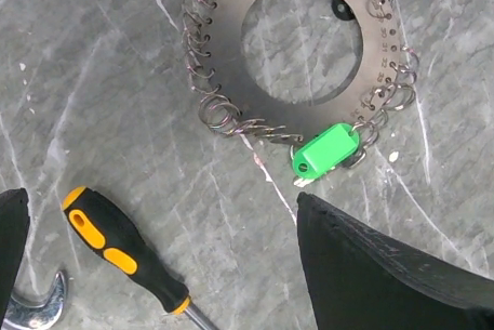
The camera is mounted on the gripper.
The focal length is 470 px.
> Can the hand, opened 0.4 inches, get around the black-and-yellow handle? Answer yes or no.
No.
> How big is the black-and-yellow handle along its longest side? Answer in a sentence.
I'd put the black-and-yellow handle at 4.1 inches.
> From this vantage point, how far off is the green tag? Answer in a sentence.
I'd say 12.2 inches.
